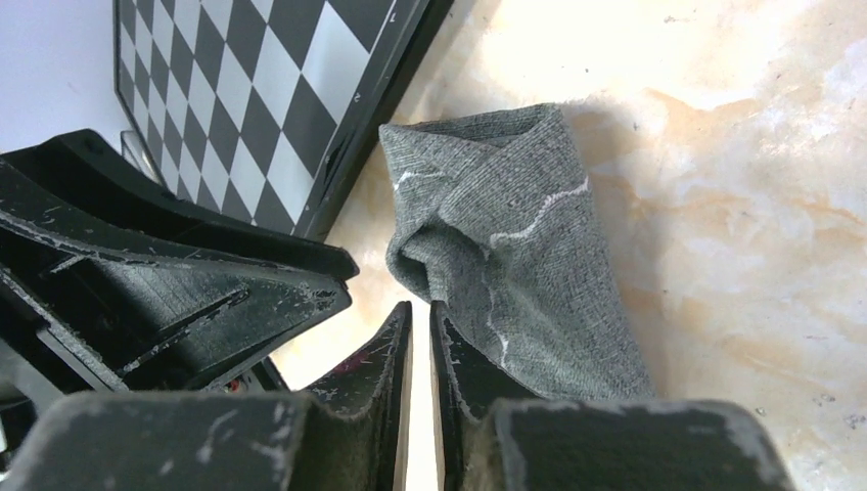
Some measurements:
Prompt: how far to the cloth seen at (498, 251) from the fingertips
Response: Distance is 32mm.

